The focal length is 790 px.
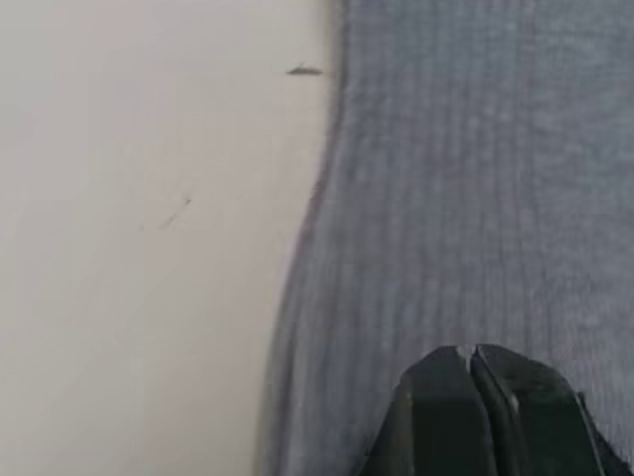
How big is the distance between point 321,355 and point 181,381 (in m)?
0.029

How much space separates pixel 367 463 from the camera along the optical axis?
0.242 ft

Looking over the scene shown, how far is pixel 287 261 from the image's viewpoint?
0.441ft

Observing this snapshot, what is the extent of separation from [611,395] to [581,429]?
0.033m

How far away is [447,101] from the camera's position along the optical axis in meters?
0.127

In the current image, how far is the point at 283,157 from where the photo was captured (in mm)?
152

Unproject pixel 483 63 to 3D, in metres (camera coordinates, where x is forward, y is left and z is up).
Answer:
(0.131, -0.027, 0.029)

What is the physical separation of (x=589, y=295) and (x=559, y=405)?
0.130ft

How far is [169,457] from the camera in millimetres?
114

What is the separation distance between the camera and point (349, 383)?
0.319 ft

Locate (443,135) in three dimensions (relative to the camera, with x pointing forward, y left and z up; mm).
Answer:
(124, -20, 16)

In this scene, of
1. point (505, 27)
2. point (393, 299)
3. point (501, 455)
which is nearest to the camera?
point (501, 455)

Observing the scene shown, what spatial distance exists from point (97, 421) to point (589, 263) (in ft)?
0.248

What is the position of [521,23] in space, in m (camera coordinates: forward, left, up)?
(0.136, -0.035, 0.037)

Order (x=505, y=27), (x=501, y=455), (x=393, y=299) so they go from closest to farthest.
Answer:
1. (x=501, y=455)
2. (x=393, y=299)
3. (x=505, y=27)

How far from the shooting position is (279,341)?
0.123 metres

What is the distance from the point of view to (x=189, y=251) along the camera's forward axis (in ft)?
0.457

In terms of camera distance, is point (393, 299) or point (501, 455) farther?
point (393, 299)

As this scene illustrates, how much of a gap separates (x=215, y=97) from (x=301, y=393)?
7.8 centimetres

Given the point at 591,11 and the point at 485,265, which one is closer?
the point at 485,265

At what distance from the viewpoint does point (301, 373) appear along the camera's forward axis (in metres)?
0.110

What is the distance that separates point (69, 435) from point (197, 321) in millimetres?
25

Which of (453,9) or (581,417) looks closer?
(581,417)
